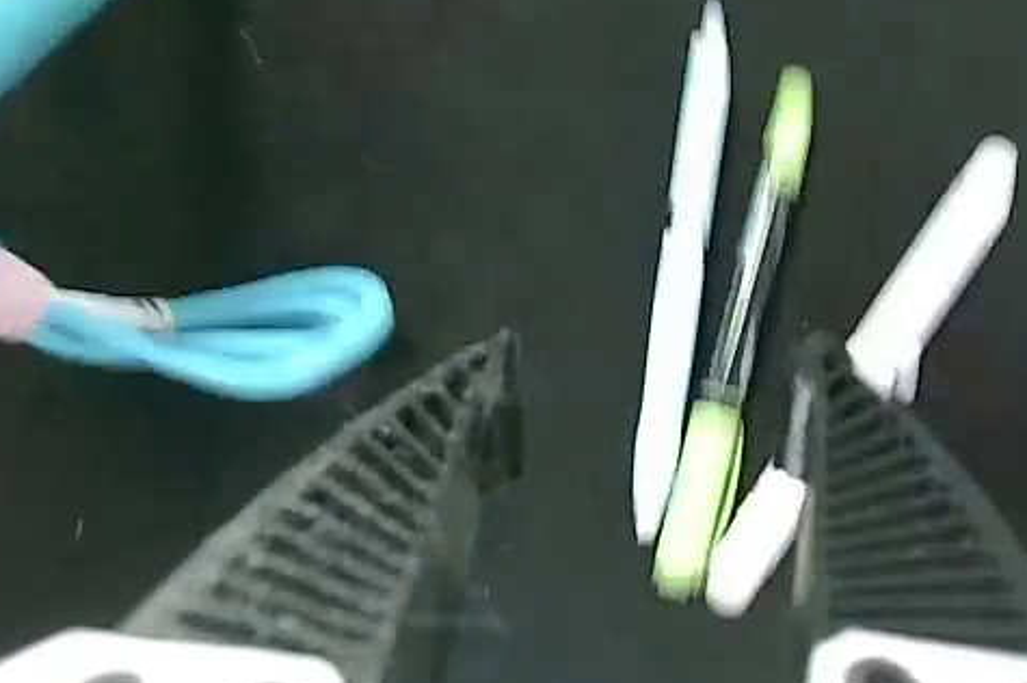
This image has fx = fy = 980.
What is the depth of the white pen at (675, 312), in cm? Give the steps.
Real span ≈ 14.5 cm
Edge pixels: (643, 544), (719, 0)
Span in the image = √((719 - 643)² + (544 - 0)²) = 549 px
Distance = focal length × real span / span in the image = 980 × 14.5 / 549 = 25.9 cm
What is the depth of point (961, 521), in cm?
9.5
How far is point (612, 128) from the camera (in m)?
0.263
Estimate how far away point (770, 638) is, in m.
0.235
